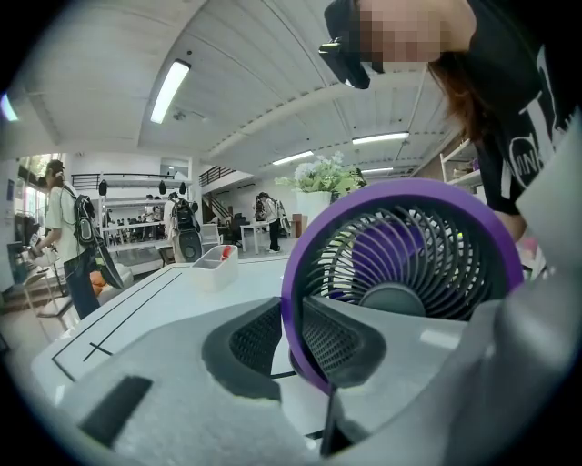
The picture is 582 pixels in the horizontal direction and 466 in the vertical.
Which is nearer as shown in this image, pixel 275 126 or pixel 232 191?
pixel 275 126

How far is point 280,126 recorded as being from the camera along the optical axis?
253.4 cm

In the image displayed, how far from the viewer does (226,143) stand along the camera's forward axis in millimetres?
2757

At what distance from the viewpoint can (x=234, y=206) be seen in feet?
16.945

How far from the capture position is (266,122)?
2.160 metres

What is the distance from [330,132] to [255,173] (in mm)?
2795

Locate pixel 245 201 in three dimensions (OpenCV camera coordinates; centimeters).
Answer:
(-181.6, -107.2, 506.1)

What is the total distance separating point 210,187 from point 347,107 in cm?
535.0

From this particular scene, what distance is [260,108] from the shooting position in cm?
193.2

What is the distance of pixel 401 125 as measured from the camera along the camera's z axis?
2.127 meters

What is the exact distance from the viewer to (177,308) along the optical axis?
0.222 meters

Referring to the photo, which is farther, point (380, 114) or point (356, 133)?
point (356, 133)

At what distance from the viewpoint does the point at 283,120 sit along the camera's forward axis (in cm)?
235.0

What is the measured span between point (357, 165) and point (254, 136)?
400.6cm

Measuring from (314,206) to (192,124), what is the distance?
3.212 m

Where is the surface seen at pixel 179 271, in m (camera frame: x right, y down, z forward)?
(-0.428, 0.161, 0.424)

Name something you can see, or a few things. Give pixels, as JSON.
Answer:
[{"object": "small white tray", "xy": [215, 267]}]

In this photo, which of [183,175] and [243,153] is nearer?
[243,153]
